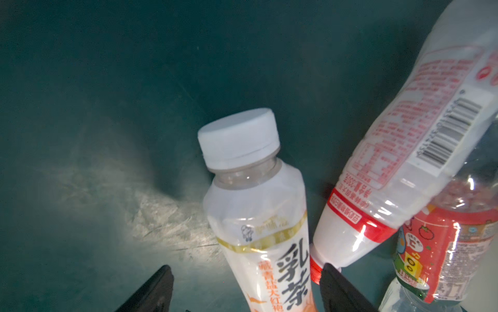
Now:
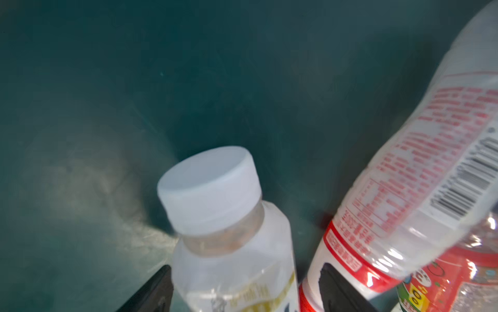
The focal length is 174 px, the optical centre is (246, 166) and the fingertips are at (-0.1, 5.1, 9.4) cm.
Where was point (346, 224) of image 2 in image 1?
[347, 185]
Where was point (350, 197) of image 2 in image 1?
[350, 162]
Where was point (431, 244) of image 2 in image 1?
[420, 192]
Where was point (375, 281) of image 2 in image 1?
[373, 230]
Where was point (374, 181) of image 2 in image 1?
[371, 145]
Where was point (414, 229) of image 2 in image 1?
[404, 179]
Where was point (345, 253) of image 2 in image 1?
[347, 209]
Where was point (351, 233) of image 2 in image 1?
[351, 191]
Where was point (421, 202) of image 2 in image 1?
[409, 156]
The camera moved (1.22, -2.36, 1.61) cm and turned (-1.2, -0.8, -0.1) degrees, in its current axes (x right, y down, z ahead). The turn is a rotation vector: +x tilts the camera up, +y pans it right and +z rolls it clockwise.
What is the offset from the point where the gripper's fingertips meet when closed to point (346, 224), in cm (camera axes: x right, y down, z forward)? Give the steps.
Match in image 1: (347, 185)
Lens distortion: small
With the camera's turn undone = (347, 185) rotated by (1.2, 0.8, 0.1) degrees = (350, 182)
Shift in y = 182 - 224 = -42 px
Pixels from centre = 182 - 166 = 16 px
Depth = (focal length · move down - pixels from centre · move ahead) / shift = (174 · (-2.36) - 16 · 1.61) / (-42) = (-410.64 - 25.76) / (-42) = -436.4 / (-42) = 10.4 cm
Right of the camera ≈ 6.0 cm
Down from the camera ≈ 3.2 cm
From the fingertips = (right, down, depth) - fingertips = (6.0, 3.2, 10.4) - (-0.1, 5.1, 9.4) = (6.1, -1.9, 1.0) cm
Would closing now pinch that exact spot? no
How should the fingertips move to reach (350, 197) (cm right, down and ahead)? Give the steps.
Match in image 1: (350, 162)
Lens distortion: small, but non-square pixels can throw off triangulation
Depth by eye ≈ 11.2 cm
Right of the camera ≈ 6.7 cm
Down from the camera ≈ 1.8 cm
From the fingertips = (right, down, depth) - fingertips = (6.7, 1.8, 11.2) - (-0.1, 5.1, 9.4) = (6.8, -3.3, 1.8) cm
Would closing now pinch that exact spot? no
